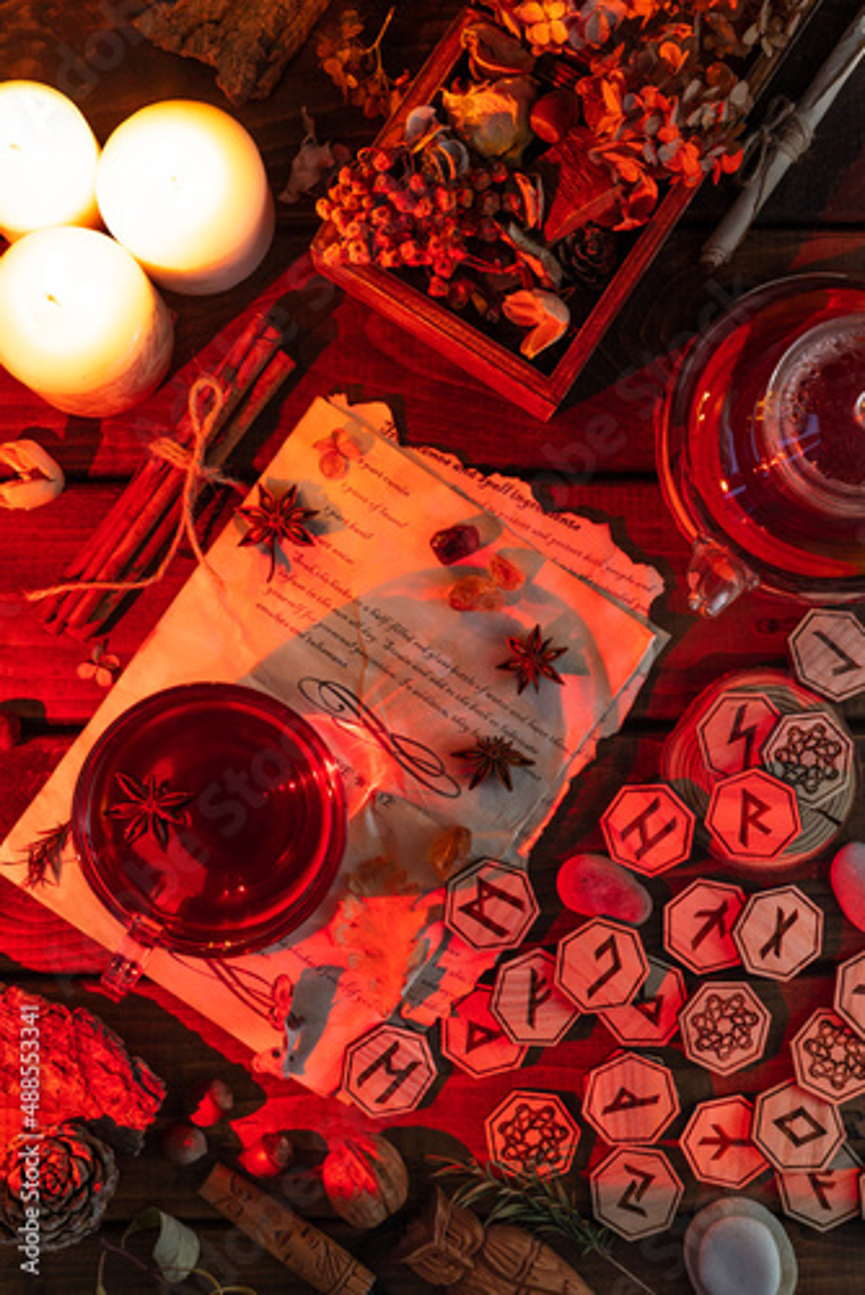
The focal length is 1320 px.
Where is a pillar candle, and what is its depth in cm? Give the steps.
Location: (187, 195)
Opposite edges: (141, 110), (234, 283)
Apparent size = √((234 - 141)² + (283 - 110)²) = 196 px
Actual size ≈ 6.5 cm
Distance = focal length × actual size / apparent size = 1320 × 6.5 / 196 = 43.8 cm
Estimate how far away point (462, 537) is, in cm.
47.4
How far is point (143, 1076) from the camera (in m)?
0.475
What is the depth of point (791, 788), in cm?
48.0
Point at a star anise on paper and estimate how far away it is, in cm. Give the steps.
Location: (278, 524)
Opposite edges: (242, 547), (296, 488)
Apparent size = √((296 - 242)² + (547 - 488)²) = 80 px
Actual size ≈ 2.9 cm
Distance = focal length × actual size / apparent size = 1320 × 2.9 / 80 = 47.9 cm
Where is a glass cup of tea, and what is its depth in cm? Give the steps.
Location: (208, 824)
Opposite edges: (117, 995), (275, 698)
Apparent size = √((275 - 117)² + (995 - 698)²) = 336 px
Actual size ≈ 11.2 cm
Distance = focal length × actual size / apparent size = 1320 × 11.2 / 336 = 44.0 cm
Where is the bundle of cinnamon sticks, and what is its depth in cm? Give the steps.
Location: (164, 488)
Opposite edges: (58, 633), (283, 330)
Apparent size = √((283 - 58)² + (633 - 330)²) = 377 px
Actual size ≈ 13.6 cm
Distance = focal length × actual size / apparent size = 1320 × 13.6 / 377 = 47.6 cm
